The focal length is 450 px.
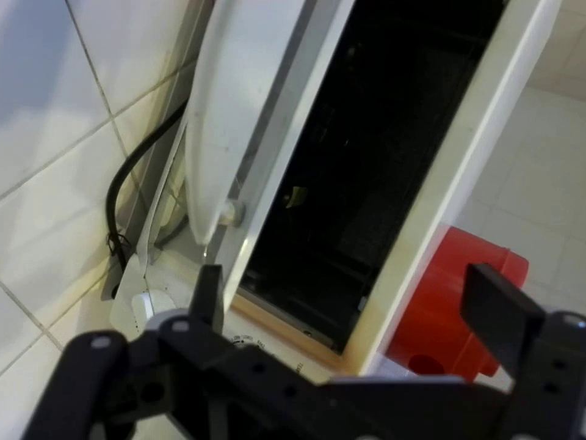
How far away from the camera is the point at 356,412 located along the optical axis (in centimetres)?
7.8

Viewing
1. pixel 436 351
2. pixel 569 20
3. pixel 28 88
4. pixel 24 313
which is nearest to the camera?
pixel 28 88

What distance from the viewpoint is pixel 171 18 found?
28.6cm

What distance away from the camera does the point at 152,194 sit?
1.092ft

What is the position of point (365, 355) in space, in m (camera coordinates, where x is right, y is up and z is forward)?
(0.042, -0.080, 0.268)

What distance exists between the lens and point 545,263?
777mm

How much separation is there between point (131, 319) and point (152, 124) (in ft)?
0.461

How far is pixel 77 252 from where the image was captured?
29.8cm

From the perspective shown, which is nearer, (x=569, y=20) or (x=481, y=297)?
(x=481, y=297)

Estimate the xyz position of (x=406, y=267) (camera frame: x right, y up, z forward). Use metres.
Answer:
(0.064, -0.027, 0.261)

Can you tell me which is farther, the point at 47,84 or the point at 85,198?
the point at 85,198

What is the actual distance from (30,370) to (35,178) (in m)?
0.151

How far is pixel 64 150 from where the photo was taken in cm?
25.5

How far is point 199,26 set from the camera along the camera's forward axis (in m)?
0.312

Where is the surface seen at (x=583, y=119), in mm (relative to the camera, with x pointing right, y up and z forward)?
(545, 189, 889)

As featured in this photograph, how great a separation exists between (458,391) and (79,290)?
29.1 cm

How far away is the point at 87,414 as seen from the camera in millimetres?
82

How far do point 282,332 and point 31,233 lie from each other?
0.164 metres

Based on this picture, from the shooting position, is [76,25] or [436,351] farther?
[436,351]

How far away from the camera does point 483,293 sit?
14.9 centimetres

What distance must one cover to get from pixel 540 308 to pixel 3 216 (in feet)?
0.836

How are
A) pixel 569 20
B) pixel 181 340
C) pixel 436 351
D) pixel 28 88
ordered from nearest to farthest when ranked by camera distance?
pixel 181 340 < pixel 28 88 < pixel 436 351 < pixel 569 20

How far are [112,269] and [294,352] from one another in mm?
160
